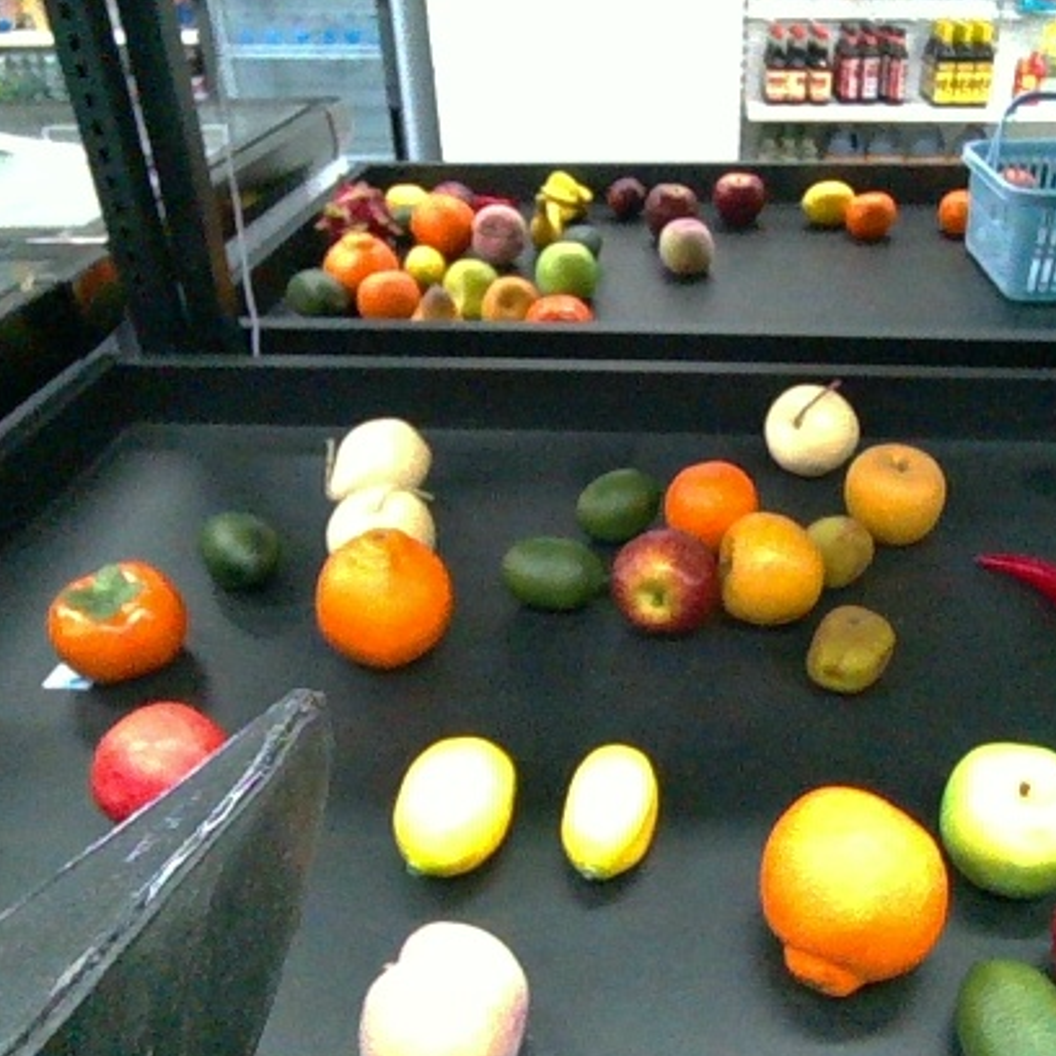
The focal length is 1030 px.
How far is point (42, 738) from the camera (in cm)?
68.9
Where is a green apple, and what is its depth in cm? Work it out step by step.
Position in the image: (1015, 811)
Edge pixels: (1017, 744), (1017, 896)
Size in pixels = 896 - 744 = 152 px
True size ≈ 8.4 cm
Distance = focal length * true size / size in pixels = 1030 * 8.4 / 152 = 56.9 cm
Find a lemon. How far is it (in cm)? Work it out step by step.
Position in the image: (454, 811)
Edge pixels: (443, 875), (463, 737)
Size in pixels = sqrt((463 - 443)^2 + (875 - 737)^2) = 139 px
True size ≈ 7.9 cm
Distance = focal length * true size / size in pixels = 1030 * 7.9 / 139 = 58.5 cm
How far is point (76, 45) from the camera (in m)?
0.907
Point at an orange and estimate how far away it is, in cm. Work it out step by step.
Position in the image: (855, 889)
Edge pixels: (816, 791), (887, 977)
Size in pixels = sqrt((887 - 816)^2 + (977 - 791)^2) = 199 px
True size ≈ 9.6 cm
Distance = focal length * true size / size in pixels = 1030 * 9.6 / 199 = 49.7 cm
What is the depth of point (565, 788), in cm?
65.6
